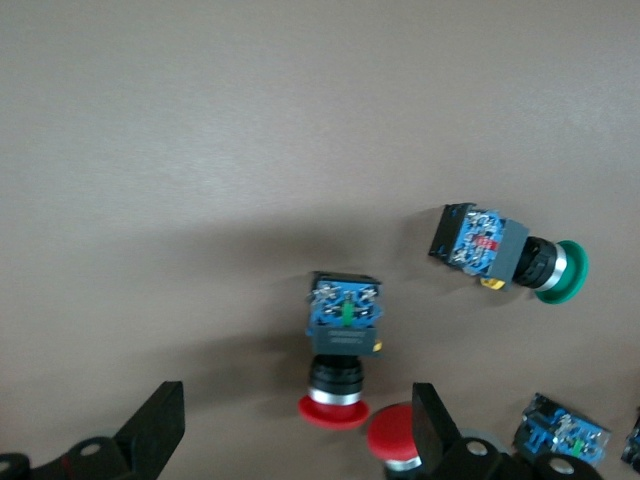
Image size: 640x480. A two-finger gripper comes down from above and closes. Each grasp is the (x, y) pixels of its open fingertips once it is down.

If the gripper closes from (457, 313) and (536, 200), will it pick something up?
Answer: Yes

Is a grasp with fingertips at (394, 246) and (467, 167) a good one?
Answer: No

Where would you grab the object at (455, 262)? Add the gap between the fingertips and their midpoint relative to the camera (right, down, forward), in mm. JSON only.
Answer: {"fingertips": [[400, 227], [527, 278]], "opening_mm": 89, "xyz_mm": [84, 6, 228]}

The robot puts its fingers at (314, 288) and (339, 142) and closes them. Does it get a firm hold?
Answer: No

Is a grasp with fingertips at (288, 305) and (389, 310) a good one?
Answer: Yes

